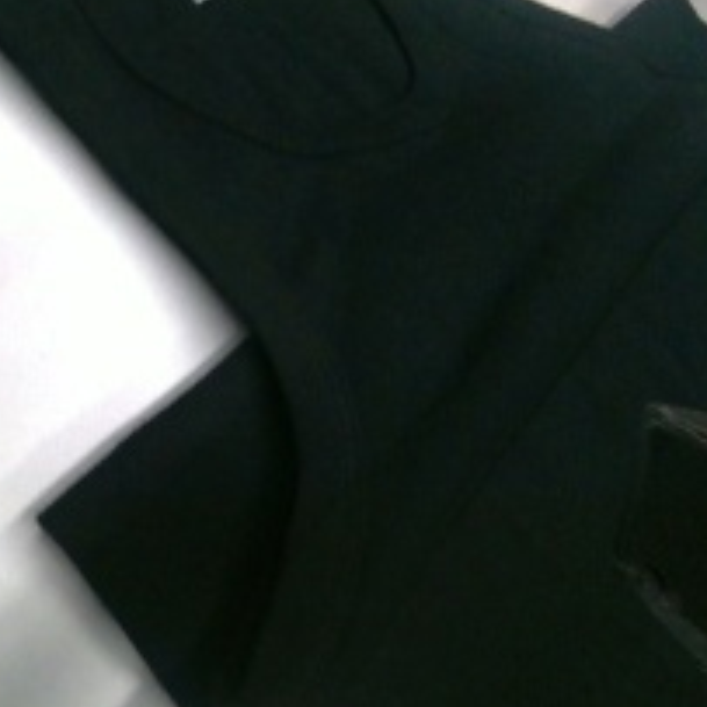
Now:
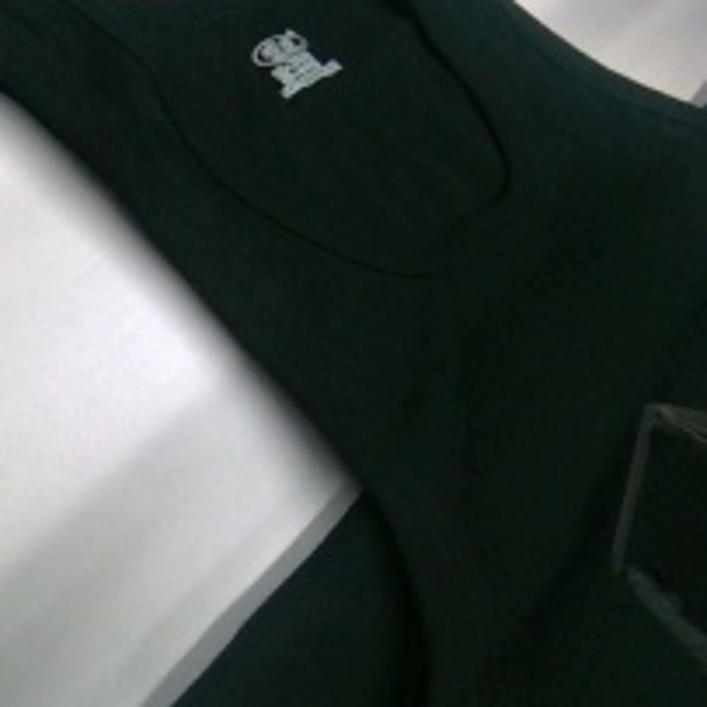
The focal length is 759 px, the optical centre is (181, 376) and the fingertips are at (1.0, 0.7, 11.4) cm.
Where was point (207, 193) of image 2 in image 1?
[112, 75]
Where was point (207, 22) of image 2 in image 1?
out of view
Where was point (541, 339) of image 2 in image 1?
[432, 212]
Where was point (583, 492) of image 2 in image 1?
[464, 341]
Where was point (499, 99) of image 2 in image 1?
[406, 12]
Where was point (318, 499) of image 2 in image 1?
[208, 341]
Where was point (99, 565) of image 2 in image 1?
out of view
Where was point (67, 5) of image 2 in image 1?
out of view
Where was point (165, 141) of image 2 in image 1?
[74, 29]
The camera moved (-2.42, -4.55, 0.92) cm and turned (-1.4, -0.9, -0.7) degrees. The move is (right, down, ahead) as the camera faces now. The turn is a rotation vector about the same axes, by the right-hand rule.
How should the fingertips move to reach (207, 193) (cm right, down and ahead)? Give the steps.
Same point in image 1: (112, 75)
Lens distortion: small
With the camera's turn undone = (112, 75) rotated by (1.4, 0.9, 0.7) degrees = (127, 53)
Parallax in y = 53 - 193 = -140 px
Pixels from centre = 53 - 376 = -323 px
Depth = (focal length × move down - pixels from centre × move ahead) / parallax = (759 × (-4.55) - (-323) × 0.92) / (-140) = (-3453.45 - (-297.16)) / (-140) = -3156.29 / (-140) = 22.5 cm
Right of the camera = (x - centre x) × depth / focal length = (207 - 181) × 22.5 / 759 = 0.8 cm
Down from the camera = (y - centre y) × depth / focal length = (193 - 376) × 22.5 / 759 = -5.4 cm
Offset = (right, down, depth) - fingertips = (0.8, -5.4, 22.5) - (1.0, 0.7, 11.4) = (-0.2, -6.1, 11.1) cm
Is that point where the fingertips would close? no
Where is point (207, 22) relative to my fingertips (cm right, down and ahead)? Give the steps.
Same point in image 1: out of view, so can't triangulate
Depth by eye ≈ 25.3 cm
Right of the camera = (x - centre x) × depth / focal length = (207 - 181) × 25.3 / 759 = 0.9 cm
Down from the camera = (y - centre y) × depth / focal length = (22 - 376) × 25.3 / 759 = -11.8 cm
Offset = (right, down, depth) - fingertips = (0.9, -11.8, 25.3) - (1.0, 0.7, 11.4) = (-0.1, -12.5, 13.9) cm
Is that point where the fingertips would close? no
